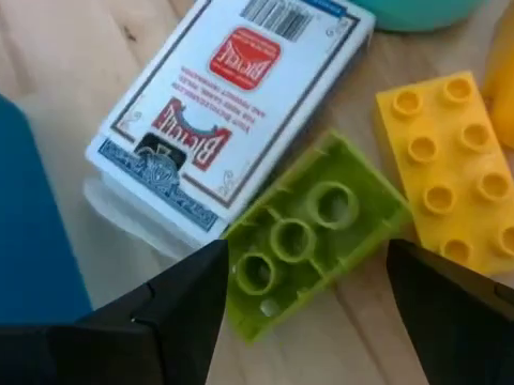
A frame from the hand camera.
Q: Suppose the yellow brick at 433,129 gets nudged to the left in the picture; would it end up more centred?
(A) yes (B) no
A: (A) yes
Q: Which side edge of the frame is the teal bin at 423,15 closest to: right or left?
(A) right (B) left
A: (A) right
